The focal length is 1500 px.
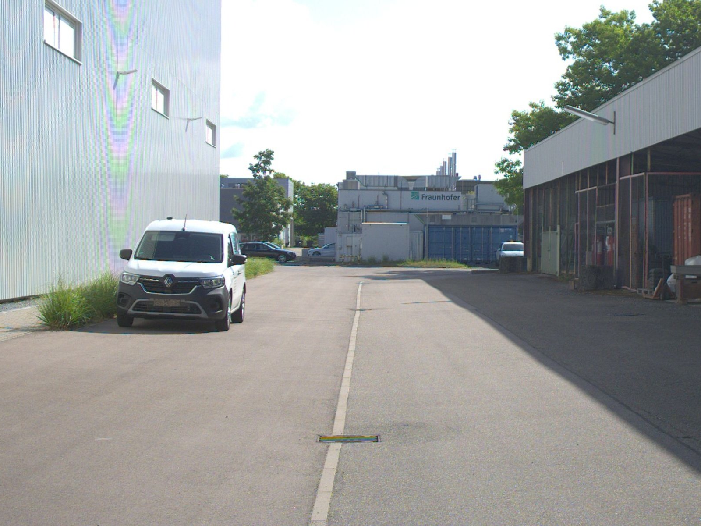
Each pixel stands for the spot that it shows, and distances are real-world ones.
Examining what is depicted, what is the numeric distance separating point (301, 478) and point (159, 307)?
14133 millimetres

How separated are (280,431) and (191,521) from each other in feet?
13.8

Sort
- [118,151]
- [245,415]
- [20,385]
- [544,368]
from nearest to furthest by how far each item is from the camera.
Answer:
[245,415] → [20,385] → [544,368] → [118,151]

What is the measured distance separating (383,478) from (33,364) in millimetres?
8379

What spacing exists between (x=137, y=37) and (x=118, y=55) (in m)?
3.20

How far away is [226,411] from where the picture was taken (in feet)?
44.9

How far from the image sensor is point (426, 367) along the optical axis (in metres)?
18.4

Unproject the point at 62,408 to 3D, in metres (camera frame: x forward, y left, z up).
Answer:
(13.31, 2.54, -1.28)

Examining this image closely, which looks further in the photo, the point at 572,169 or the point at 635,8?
the point at 635,8

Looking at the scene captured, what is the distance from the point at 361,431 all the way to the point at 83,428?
2.32 m

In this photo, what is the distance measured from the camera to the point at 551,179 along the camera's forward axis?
2538 inches

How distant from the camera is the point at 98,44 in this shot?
1461 inches

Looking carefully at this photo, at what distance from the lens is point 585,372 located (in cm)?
1707

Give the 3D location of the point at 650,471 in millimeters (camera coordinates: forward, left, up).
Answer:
(9806, -1965, -1354)

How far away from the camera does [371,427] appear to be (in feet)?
42.4

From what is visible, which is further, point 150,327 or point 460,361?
point 150,327

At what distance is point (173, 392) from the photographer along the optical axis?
1512 cm

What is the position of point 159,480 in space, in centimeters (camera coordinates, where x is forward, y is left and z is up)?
(977, 124, -140)

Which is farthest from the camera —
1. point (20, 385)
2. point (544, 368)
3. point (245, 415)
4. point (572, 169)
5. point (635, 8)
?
point (635, 8)

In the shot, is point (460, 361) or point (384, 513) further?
point (460, 361)

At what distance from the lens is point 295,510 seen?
8855mm

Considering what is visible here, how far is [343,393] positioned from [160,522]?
756 centimetres

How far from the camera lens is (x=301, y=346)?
2188 centimetres
